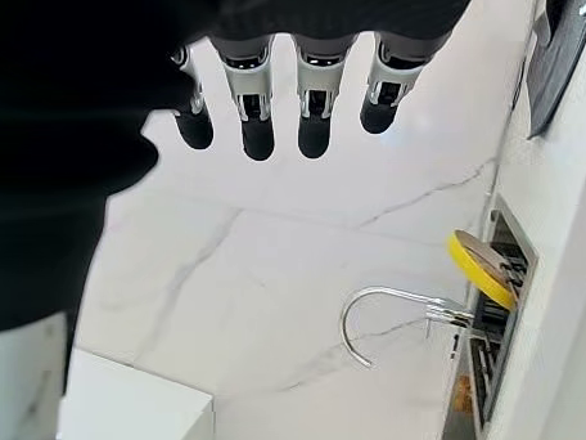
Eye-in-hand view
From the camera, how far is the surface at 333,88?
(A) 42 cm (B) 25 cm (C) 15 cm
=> C
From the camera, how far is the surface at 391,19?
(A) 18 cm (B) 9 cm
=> B
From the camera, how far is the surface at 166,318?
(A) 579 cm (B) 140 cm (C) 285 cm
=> B
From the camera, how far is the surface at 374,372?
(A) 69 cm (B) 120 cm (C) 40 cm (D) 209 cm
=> B
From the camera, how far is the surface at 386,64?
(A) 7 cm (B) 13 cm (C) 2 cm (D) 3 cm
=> B
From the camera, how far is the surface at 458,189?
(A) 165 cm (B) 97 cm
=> B
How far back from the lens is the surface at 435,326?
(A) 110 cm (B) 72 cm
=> A
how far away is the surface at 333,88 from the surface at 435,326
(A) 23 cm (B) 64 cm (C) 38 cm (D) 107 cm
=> D
